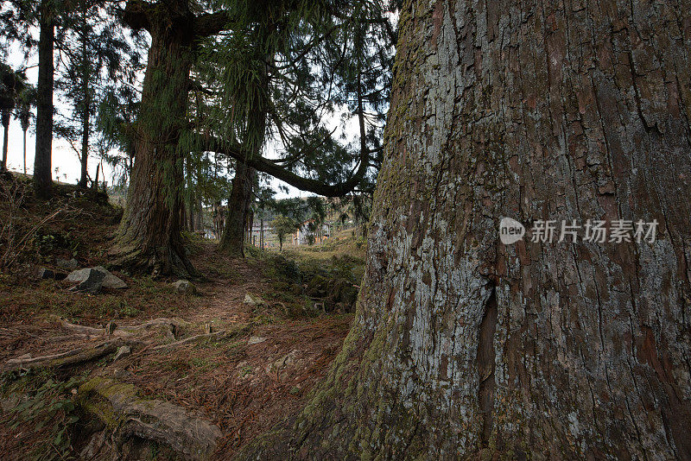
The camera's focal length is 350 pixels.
**Question:** What's the z-distance of the fallen branch seen at (66, 356) from the camera (feet)?
**Answer:** 10.4 feet

**Question:** Distance of the exposed root seen at (119, 329) from the lens (feet)?
**Answer:** 13.1 feet

**Question:** How far away from the viewer does point (563, 345) sit (feet)?
**Answer:** 5.6 feet

**Question:** What depth would a depth sensor at the camera report for point (673, 10) (feet)?
**Answer:** 5.3 feet

**Question:** Check whether the distance from the camera to point (567, 184) exceeds 3 feet.
**Answer:** yes

